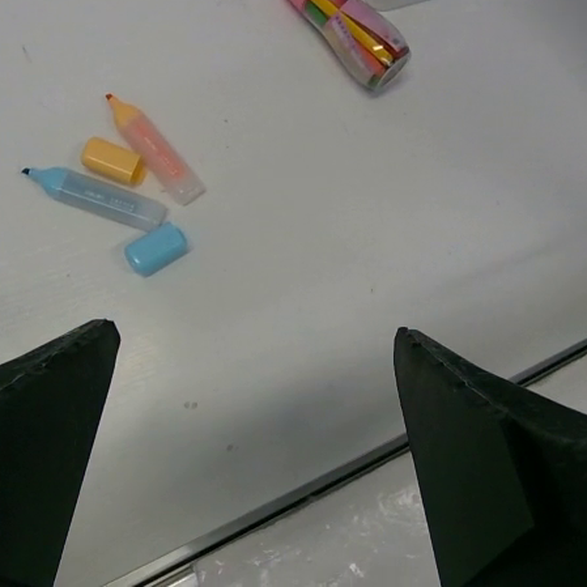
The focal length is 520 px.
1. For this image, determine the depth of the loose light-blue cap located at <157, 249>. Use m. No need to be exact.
Approximately 0.36m
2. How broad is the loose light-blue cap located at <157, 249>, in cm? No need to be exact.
Approximately 3cm
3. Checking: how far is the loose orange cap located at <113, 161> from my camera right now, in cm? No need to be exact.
Approximately 37cm
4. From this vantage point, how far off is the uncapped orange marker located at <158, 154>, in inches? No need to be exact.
Approximately 15in
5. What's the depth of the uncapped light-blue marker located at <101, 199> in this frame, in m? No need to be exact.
Approximately 0.37m
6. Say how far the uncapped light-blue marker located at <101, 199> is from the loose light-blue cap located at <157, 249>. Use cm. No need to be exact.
Approximately 5cm
